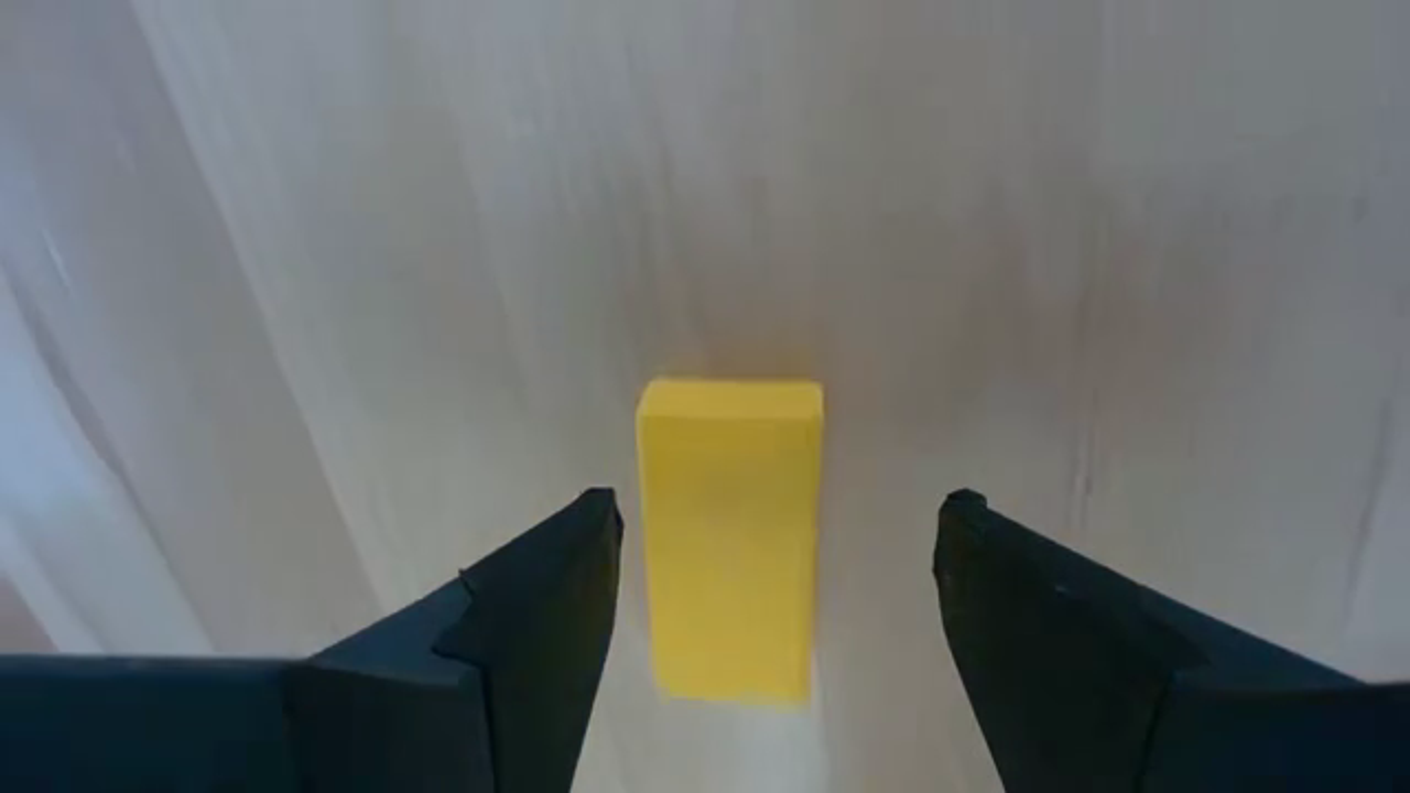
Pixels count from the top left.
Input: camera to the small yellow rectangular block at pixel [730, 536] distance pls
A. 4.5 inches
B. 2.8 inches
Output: A
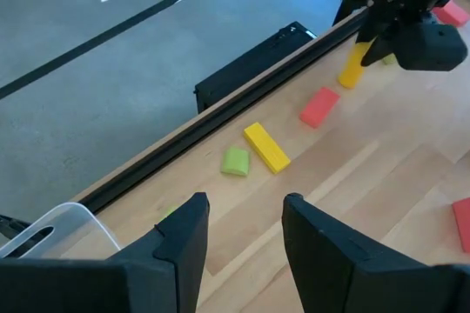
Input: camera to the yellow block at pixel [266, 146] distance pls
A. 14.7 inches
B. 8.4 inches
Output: A
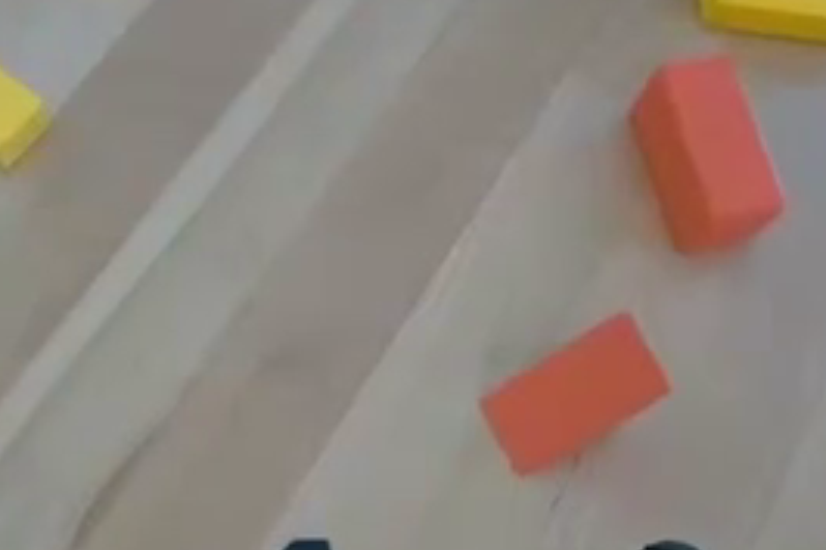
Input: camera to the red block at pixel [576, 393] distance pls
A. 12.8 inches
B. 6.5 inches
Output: A
